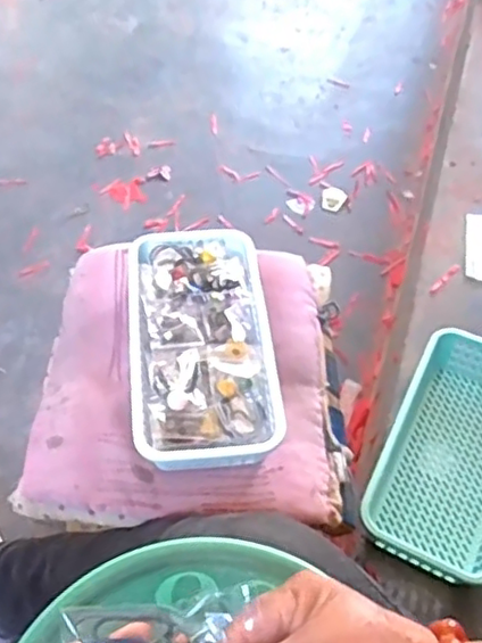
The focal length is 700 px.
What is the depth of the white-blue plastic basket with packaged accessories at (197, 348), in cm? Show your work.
Edge pixels: (194, 230), (211, 467)
Physical span ≈ 23.0 cm
Span in the image = sqrt((211 - 194)^2 + (467 - 230)^2) = 238 px
Distance from the camera = focal length * physical span / span in the image = 700 * 23.0 / 238 = 67.6 cm
